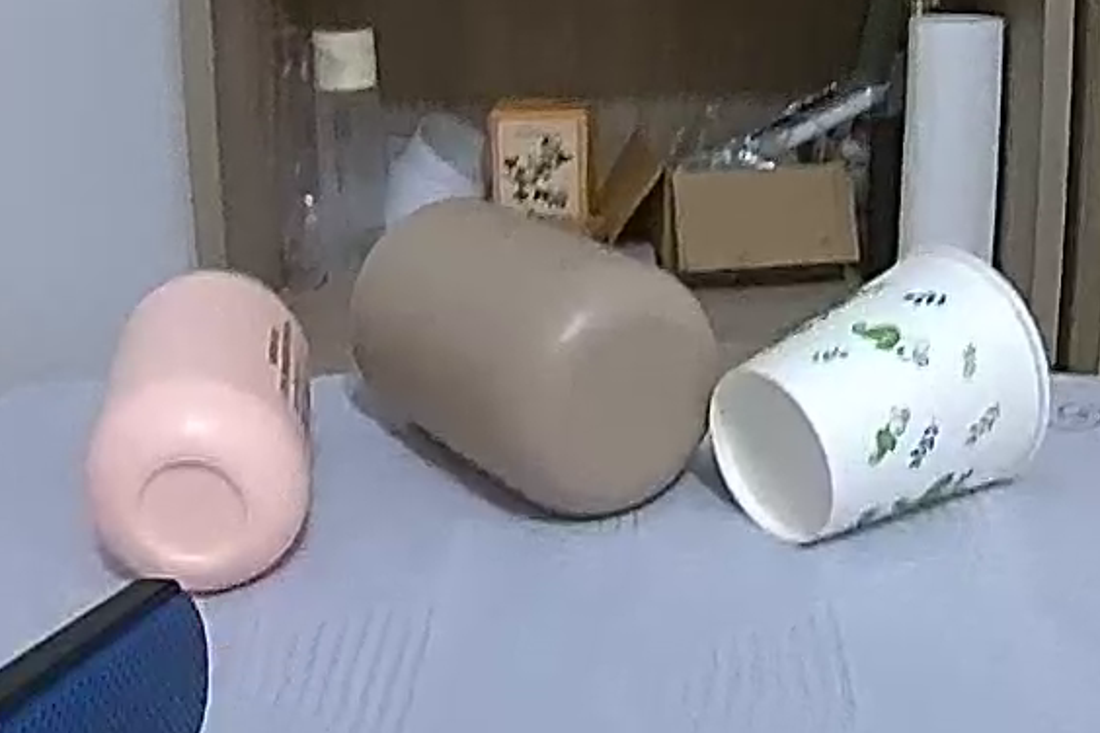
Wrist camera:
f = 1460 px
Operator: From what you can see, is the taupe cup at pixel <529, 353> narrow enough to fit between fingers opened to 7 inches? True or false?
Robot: True
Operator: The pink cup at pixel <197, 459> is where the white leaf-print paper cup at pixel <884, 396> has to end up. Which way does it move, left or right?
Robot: Left
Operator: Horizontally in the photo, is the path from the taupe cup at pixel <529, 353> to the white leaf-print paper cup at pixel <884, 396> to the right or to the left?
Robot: Right
